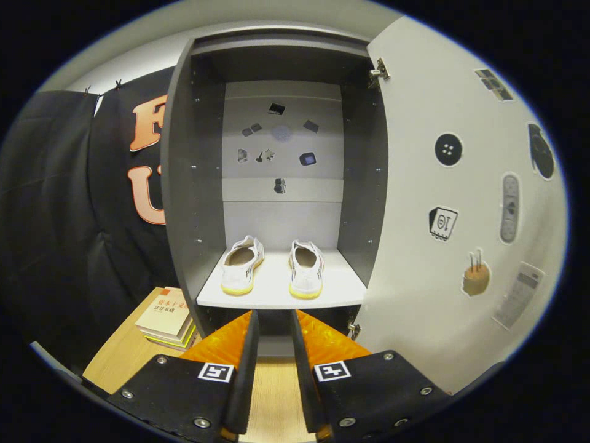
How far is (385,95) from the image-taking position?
0.812 ft

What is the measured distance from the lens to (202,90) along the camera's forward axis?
31.0cm

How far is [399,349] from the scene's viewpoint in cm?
20.8

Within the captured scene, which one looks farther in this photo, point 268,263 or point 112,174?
point 112,174

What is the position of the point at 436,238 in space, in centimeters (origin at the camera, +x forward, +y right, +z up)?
(19.0, 16.5, -2.0)

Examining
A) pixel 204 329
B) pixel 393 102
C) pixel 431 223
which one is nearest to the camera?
pixel 431 223

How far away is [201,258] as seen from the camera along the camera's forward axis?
0.382 m

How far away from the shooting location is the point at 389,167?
29.0 cm

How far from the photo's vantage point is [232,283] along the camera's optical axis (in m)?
0.352

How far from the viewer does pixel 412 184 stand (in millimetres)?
232

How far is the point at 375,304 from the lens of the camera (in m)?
0.308

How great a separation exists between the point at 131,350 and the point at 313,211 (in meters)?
0.817

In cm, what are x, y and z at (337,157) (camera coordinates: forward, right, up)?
(57.5, 13.1, 22.3)

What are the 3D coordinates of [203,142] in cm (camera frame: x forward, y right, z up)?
(37.5, -19.4, 20.1)

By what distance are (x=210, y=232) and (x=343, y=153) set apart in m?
0.458

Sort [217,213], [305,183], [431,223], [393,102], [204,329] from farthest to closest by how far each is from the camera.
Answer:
1. [305,183]
2. [217,213]
3. [204,329]
4. [393,102]
5. [431,223]

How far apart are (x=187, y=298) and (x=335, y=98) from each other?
74.4 centimetres

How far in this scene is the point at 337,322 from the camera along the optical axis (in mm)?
501

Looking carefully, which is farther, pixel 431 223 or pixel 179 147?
pixel 179 147

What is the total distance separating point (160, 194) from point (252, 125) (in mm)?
477

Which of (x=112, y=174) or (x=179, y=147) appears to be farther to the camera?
(x=112, y=174)

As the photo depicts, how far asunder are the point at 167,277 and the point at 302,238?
26.64 inches

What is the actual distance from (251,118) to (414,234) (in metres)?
0.557
